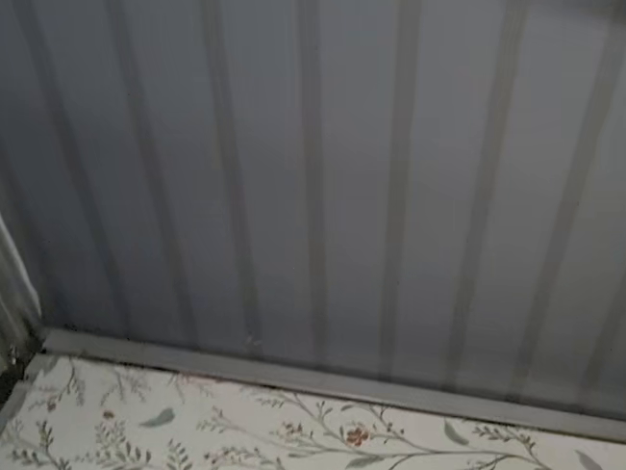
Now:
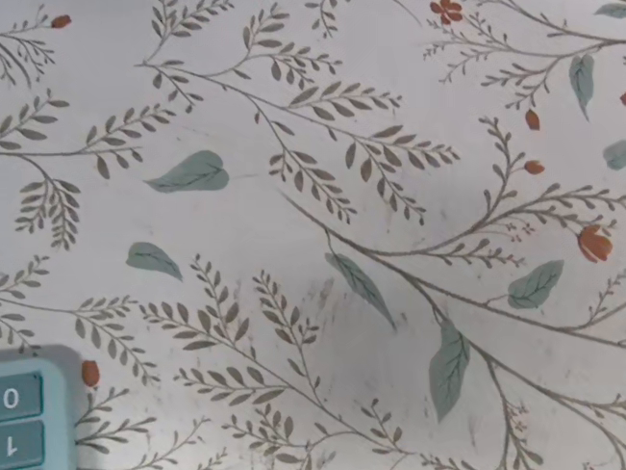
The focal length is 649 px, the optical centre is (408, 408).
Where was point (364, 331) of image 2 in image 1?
out of view
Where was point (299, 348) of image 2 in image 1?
out of view
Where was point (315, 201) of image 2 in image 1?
out of view
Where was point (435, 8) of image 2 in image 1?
out of view
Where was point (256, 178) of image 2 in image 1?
out of view
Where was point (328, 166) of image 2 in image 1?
out of view
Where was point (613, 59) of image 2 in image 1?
out of view
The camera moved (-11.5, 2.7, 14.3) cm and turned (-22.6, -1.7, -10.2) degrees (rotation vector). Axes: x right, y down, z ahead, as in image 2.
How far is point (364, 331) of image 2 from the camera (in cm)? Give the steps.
Match in image 1: out of view, so can't triangulate
Estimated depth ~ 26.0 cm
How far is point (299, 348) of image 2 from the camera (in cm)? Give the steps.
Match in image 1: out of view, so can't triangulate
Estimated depth ~ 25.5 cm
